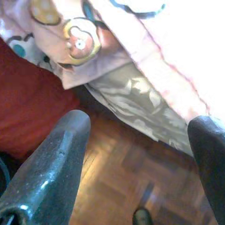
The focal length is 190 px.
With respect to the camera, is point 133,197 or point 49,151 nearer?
point 49,151

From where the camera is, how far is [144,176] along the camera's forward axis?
0.704 m

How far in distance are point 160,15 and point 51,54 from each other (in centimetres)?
21.0

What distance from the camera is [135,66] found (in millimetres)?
345

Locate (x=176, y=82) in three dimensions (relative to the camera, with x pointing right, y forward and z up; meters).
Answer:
(0.110, 0.317, 0.051)

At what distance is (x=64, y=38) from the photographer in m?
0.323

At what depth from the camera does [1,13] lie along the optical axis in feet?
1.255

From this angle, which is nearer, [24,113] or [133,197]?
[24,113]

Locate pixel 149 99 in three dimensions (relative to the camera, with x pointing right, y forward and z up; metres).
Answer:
(0.070, 0.353, 0.025)

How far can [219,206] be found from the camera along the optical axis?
0.225ft

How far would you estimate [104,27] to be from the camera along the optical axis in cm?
30.9

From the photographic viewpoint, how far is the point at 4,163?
0.539m

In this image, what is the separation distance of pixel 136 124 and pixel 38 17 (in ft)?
0.995

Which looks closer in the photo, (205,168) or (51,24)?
(205,168)

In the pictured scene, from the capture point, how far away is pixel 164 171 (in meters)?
0.700

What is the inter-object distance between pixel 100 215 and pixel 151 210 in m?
0.187

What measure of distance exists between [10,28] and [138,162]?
57.6 centimetres
